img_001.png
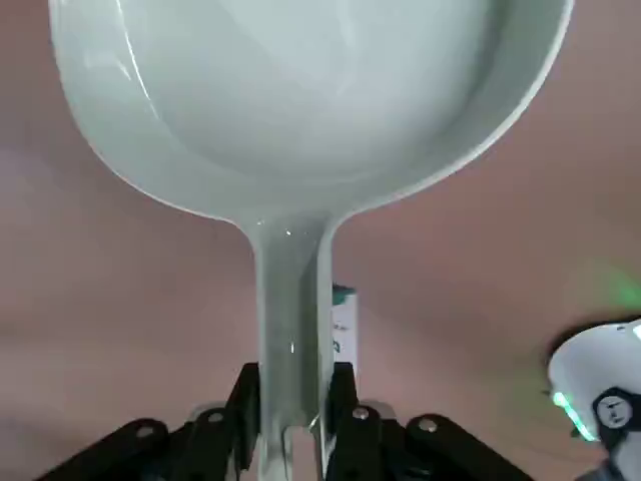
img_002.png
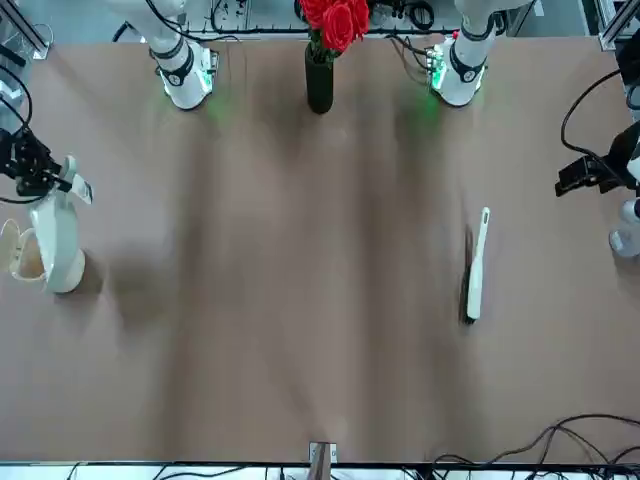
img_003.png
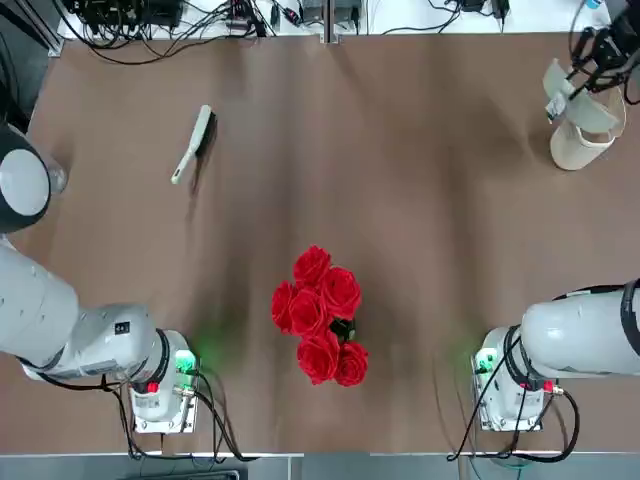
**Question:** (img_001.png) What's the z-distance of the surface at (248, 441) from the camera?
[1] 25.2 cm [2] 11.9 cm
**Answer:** 2

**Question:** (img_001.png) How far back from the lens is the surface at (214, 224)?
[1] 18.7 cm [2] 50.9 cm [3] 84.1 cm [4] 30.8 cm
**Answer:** 2

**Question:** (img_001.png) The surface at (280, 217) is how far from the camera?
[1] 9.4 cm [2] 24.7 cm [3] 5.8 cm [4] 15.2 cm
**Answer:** 4

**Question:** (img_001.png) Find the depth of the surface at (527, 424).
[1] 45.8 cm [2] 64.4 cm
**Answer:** 2

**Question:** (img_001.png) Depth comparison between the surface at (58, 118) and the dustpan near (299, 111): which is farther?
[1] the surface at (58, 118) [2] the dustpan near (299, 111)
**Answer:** 1

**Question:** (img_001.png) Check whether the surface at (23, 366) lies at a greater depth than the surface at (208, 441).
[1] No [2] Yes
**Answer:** 2

